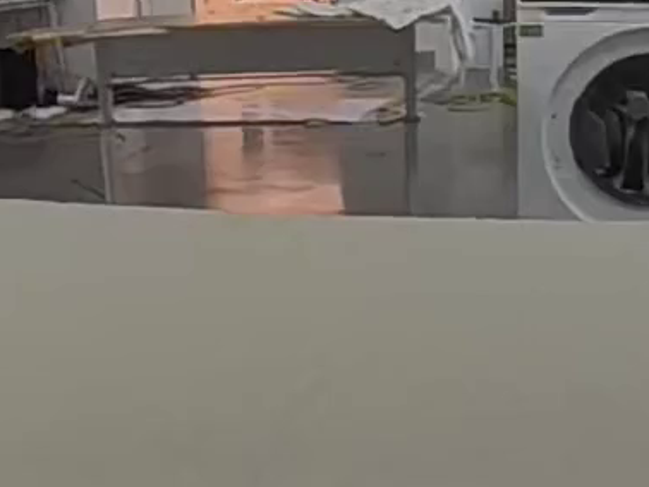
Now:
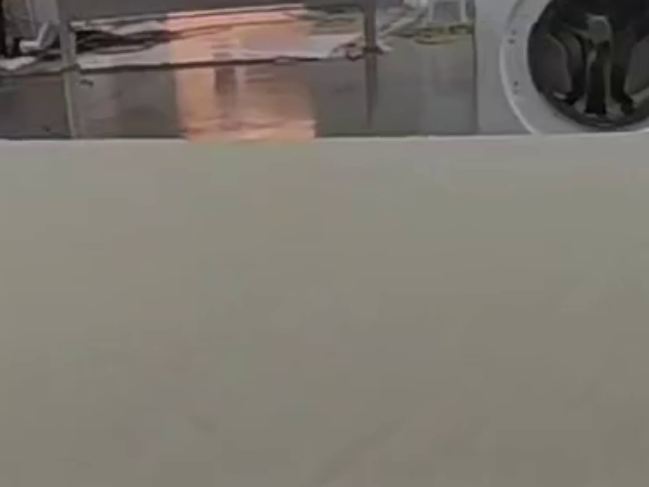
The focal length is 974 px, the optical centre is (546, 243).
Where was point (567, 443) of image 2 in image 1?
out of view
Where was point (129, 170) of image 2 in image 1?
[173, 233]
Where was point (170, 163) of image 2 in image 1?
[215, 227]
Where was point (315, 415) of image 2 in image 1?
out of view
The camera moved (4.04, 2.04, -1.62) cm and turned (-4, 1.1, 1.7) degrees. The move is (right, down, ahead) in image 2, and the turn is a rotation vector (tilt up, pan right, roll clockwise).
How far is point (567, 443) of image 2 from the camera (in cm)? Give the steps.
Match in image 1: out of view, so can't triangulate
Depth by eye ≈ 44.8 cm
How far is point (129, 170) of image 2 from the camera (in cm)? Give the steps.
Match in image 1: (173, 233)
Lens distortion: too large to triangulate
Depth by eye ≈ 91.4 cm
